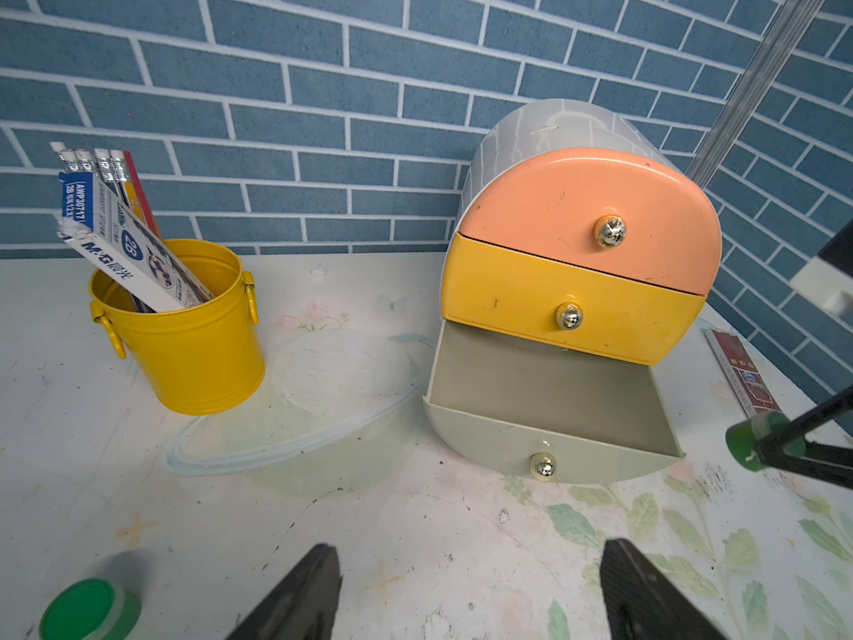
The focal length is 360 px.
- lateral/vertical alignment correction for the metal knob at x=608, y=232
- That's 3.7 inches right and 1.6 inches up.
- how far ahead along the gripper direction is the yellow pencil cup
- Approx. 7.4 inches.
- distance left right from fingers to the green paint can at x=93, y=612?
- Probably 8.6 inches left.
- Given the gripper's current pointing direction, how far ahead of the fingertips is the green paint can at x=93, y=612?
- Approx. 2.2 inches.
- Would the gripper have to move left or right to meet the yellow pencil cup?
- My answer: left.
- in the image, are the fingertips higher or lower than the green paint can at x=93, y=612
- The fingertips are higher in the image.
